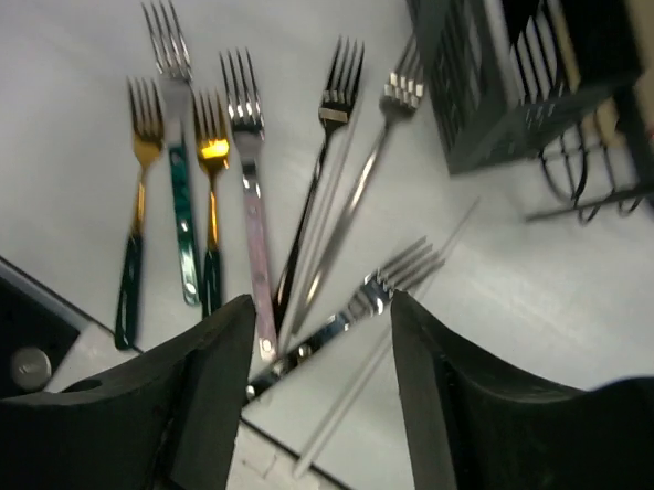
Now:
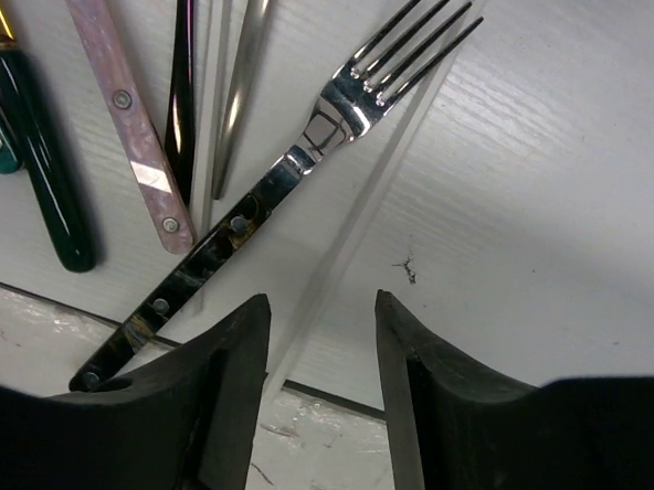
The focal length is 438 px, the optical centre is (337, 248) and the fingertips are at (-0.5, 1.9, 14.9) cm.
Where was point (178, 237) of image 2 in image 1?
[269, 352]
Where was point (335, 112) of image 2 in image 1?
[365, 298]
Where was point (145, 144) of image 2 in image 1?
[264, 300]
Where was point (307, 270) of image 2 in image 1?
[341, 382]
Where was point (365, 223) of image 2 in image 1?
[377, 363]
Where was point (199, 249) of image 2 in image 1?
[279, 361]
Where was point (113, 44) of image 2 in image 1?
[262, 252]
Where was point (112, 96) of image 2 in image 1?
[255, 276]
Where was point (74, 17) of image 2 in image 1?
[248, 239]
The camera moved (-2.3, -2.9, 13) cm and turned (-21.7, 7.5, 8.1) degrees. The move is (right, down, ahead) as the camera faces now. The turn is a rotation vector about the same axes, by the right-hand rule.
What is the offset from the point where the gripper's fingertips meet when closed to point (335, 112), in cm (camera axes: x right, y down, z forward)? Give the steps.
Match in image 1: (365, 298)
Lens distortion: small
Without the rotation = (365, 298) rotated by (21.7, -7.5, -8.1) degrees = (302, 129)
Shift in x = 302 − 335 = -33 px
Pixels from centre = 302 − 337 = -35 px
Depth = (focal length × move right − pixels from centre × move ahead) / shift = (438 × (-2.3) − (-35) × 13) / (-33) = (-1007.4 − (-455)) / (-33) = -552.4 / (-33) = 16.7 cm
Right of the camera = (x − centre x) × depth / focal length = (335 − 337) × 16.7 / 438 = -0.1 cm
Down from the camera = (y − centre y) × depth / focal length = (112 − 248) × 16.7 / 438 = -5.2 cm
From the fingertips = (right, down, depth) − fingertips = (-0.1, -5.2, 16.7) − (-0.5, 1.9, 14.9) = (0.4, -7.1, 1.8) cm
Is that point where the fingertips would close? no
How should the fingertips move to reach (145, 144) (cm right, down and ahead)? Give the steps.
Match in image 1: (264, 300)
Lens distortion: small
Without the rotation = (264, 300) rotated by (21.7, -7.5, -8.1) degrees = (197, 145)
Shift in x = 197 − 145 = 52 px
Pixels from centre = 197 − 337 = -140 px
Depth = (focal length × move right − pixels from centre × move ahead) / shift = (438 × (-2.3) − (-140) × 13) / 52 = (-1007.4 − (-1820)) / 52 = 812.6 / 52 = 15.6 cm
Right of the camera = (x − centre x) × depth / focal length = (145 − 337) × 15.6 / 438 = -6.8 cm
Down from the camera = (y − centre y) × depth / focal length = (144 − 248) × 15.6 / 438 = -3.7 cm
From the fingertips = (right, down, depth) − fingertips = (-6.8, -3.7, 15.6) − (-0.5, 1.9, 14.9) = (-6.3, -5.6, 0.7) cm
Is that point where the fingertips would close? no
